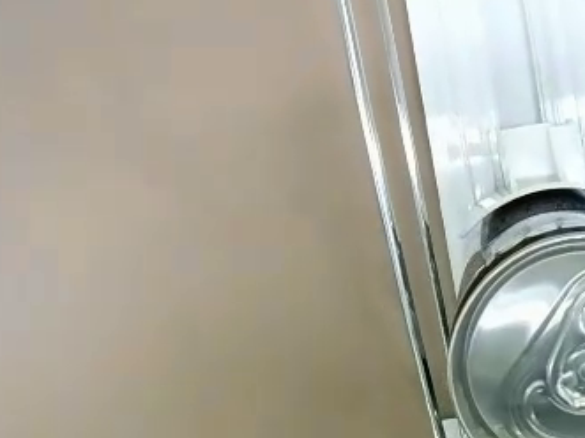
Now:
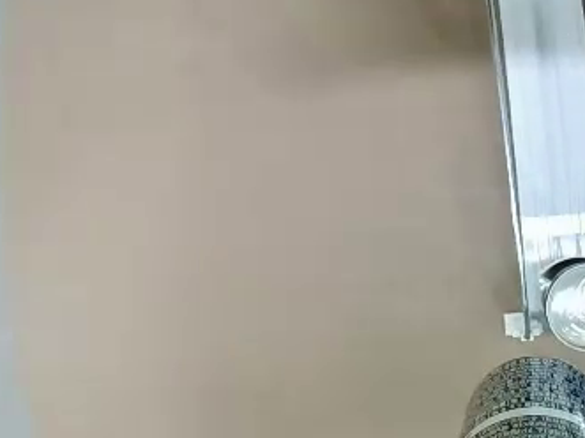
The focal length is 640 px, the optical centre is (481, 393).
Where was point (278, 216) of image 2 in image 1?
[32, 268]
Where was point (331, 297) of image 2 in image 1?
[137, 398]
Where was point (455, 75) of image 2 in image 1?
out of view
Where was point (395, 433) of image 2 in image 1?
out of view
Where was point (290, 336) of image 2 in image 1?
out of view
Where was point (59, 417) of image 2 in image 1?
out of view
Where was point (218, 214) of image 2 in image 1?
out of view
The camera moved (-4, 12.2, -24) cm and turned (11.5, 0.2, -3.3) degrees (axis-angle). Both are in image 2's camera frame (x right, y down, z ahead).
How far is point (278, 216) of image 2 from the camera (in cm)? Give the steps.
Match in image 1: (32, 268)
Lens distortion: too large to triangulate
Depth by eye: about 48.4 cm
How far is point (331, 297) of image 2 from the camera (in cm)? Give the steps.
Match in image 1: (137, 398)
Lens distortion: too large to triangulate
Depth by eye: about 49.9 cm
